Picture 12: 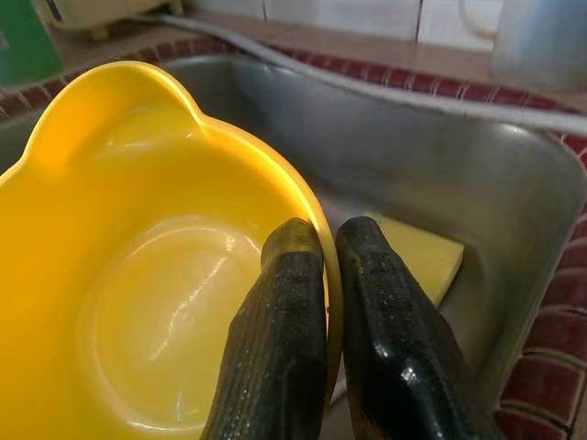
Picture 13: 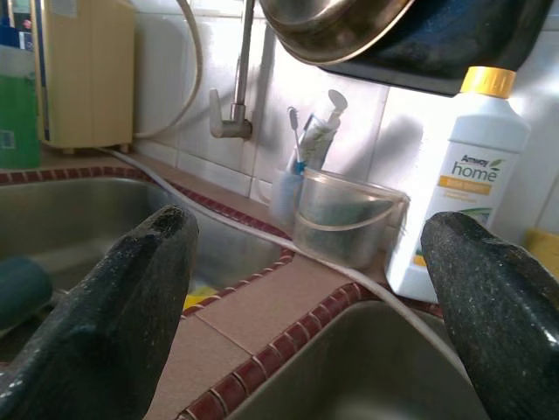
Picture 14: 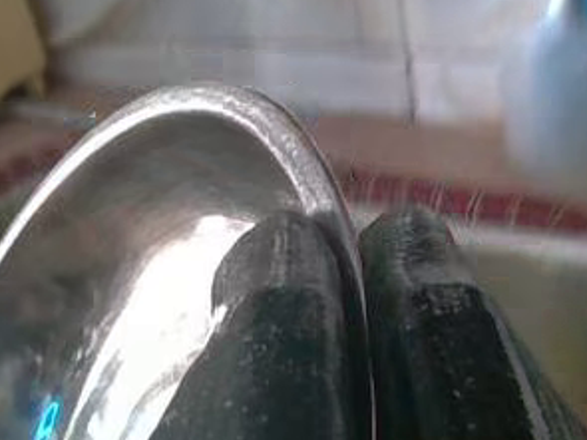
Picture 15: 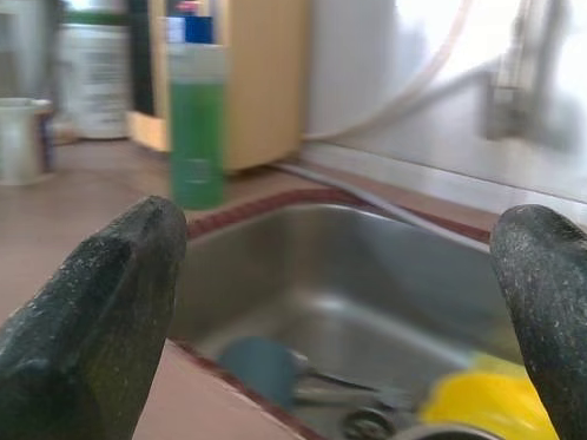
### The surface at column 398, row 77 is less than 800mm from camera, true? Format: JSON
{"value": true}

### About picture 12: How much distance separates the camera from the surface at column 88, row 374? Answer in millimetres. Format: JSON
{"value_mm": 139}

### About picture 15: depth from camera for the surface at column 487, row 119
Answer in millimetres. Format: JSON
{"value_mm": 473}

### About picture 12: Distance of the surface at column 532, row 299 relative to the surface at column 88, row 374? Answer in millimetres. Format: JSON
{"value_mm": 172}

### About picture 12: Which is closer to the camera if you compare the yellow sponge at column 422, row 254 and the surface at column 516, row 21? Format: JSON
{"value": "surface at column 516, row 21"}

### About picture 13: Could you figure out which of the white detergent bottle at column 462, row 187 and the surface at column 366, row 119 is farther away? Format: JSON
{"value": "surface at column 366, row 119"}

